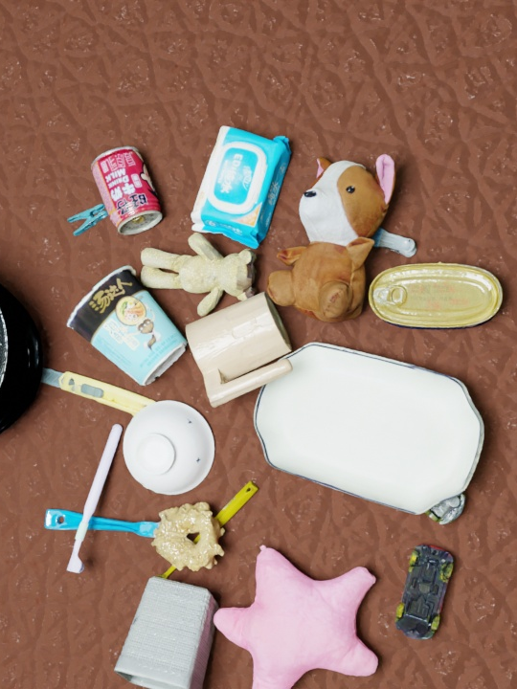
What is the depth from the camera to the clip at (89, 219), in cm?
115.2
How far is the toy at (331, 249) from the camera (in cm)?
102.0
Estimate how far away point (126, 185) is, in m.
1.078
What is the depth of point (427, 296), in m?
0.990
